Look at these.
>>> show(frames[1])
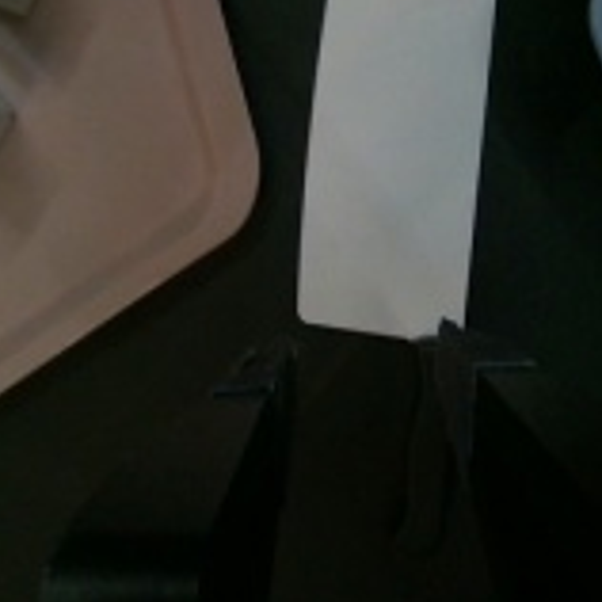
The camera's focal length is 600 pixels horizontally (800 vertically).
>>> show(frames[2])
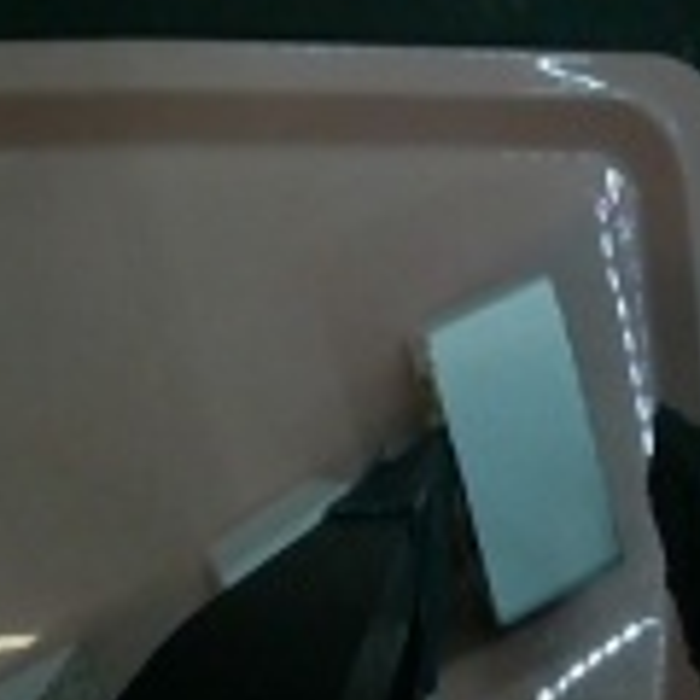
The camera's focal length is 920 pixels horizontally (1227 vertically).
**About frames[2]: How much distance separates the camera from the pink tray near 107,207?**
7 in

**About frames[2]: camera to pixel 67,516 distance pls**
7 in

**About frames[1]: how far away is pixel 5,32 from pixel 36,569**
5 in

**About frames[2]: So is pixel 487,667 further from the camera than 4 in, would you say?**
Yes

